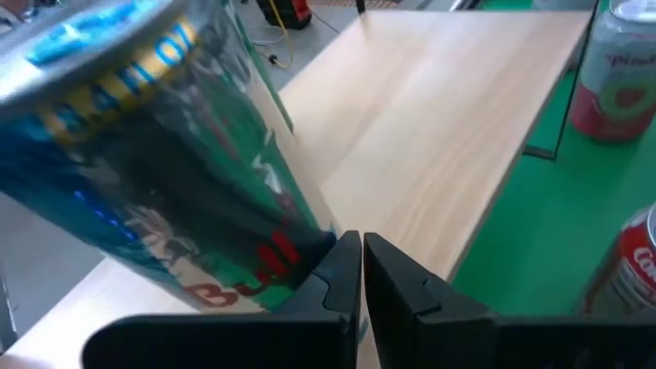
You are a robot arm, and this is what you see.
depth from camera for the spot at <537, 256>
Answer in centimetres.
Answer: That's 27.7 centimetres.
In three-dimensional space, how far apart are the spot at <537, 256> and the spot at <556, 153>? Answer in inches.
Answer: 4.6 inches or so.
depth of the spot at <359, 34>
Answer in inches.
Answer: 12.3 inches from the camera.
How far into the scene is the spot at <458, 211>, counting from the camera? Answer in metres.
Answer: Depth: 0.164 metres.
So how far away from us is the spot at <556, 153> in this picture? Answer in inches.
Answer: Approximately 13.0 inches.
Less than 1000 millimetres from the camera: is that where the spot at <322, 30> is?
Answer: nope
